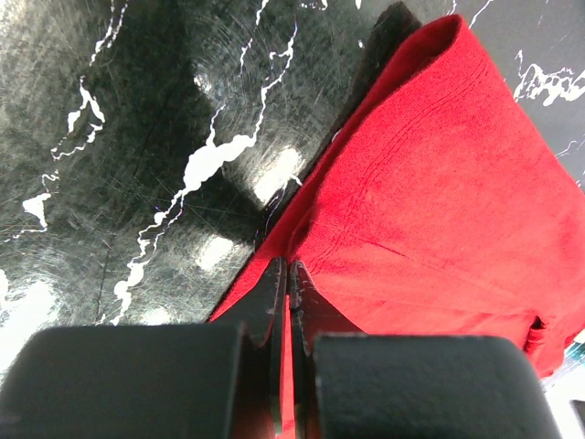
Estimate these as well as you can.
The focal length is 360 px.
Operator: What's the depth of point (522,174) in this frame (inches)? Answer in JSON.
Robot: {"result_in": 7.7}
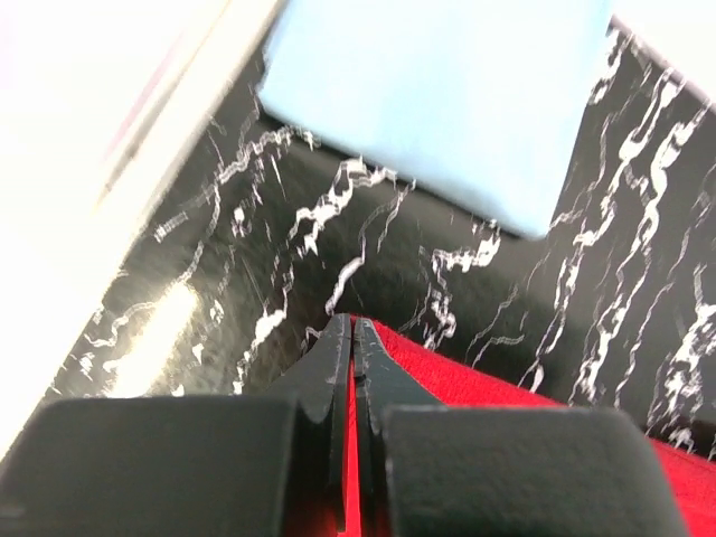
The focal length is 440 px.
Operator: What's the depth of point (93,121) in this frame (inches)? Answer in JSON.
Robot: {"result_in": 11.8}
